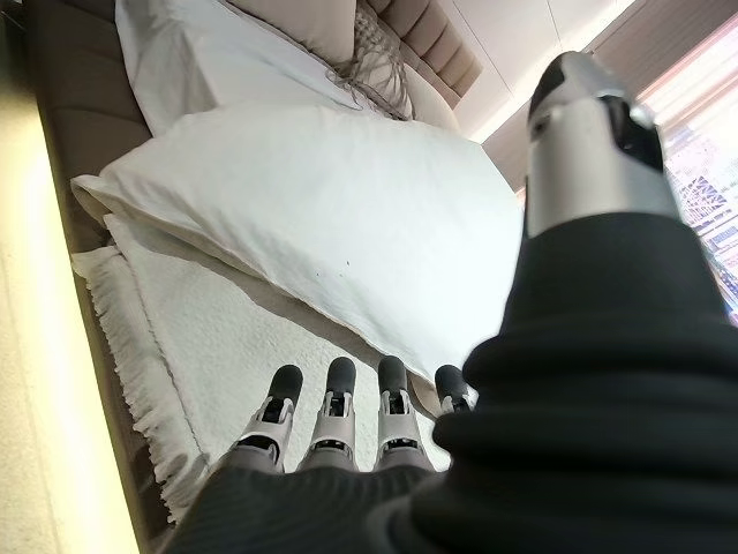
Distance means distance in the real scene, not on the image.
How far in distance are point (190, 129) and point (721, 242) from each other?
2596 mm

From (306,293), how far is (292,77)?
0.686 meters

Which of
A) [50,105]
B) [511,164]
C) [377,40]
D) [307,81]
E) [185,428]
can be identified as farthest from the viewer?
[511,164]

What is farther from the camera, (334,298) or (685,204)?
(685,204)

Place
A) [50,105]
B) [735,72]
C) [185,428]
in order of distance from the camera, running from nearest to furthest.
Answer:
[185,428] → [50,105] → [735,72]

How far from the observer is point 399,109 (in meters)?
1.388

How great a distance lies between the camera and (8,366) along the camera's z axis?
1.619 ft

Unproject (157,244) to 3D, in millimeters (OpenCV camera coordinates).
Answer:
(-261, -50, 439)

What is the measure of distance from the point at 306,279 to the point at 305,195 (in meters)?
0.118

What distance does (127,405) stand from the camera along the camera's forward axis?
0.415 m

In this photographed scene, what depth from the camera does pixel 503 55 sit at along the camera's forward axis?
7.167 feet

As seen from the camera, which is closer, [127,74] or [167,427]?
[167,427]

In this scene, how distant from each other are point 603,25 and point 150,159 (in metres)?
2.858

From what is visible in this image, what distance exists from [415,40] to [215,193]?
161.6 cm

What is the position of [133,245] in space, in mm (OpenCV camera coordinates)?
(-295, -49, 444)

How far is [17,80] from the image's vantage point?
729mm

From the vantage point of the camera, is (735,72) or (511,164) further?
(511,164)

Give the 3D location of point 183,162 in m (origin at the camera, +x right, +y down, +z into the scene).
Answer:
(-0.220, -0.145, 0.422)

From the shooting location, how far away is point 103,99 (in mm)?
635

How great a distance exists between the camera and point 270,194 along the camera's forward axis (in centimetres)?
43.6

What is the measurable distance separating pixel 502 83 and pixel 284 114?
2388 millimetres

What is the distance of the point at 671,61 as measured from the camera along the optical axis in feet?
6.578

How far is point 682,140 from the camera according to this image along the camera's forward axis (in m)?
2.031
